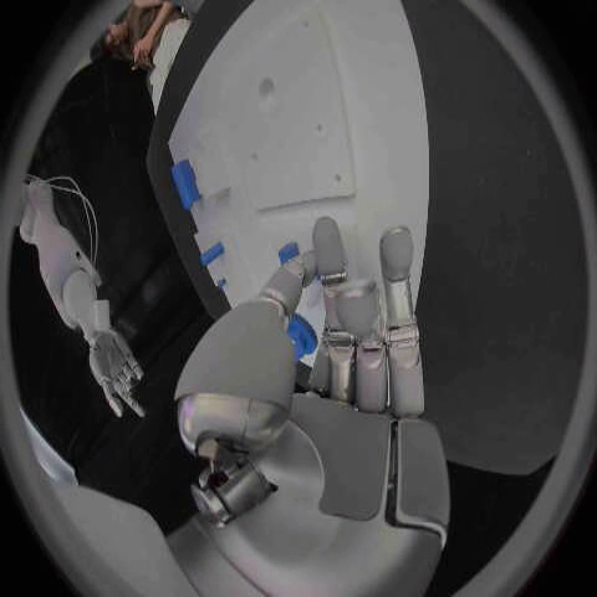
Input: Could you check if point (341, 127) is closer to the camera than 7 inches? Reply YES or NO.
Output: YES
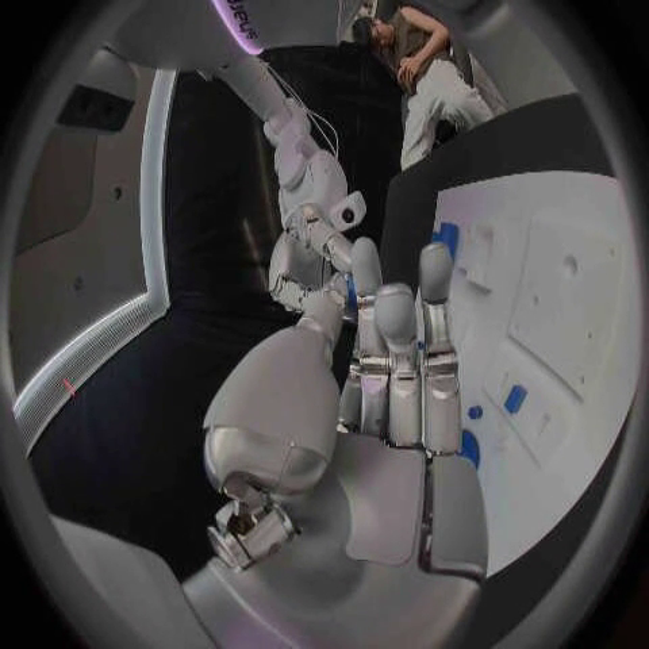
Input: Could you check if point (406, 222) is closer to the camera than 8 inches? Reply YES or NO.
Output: NO
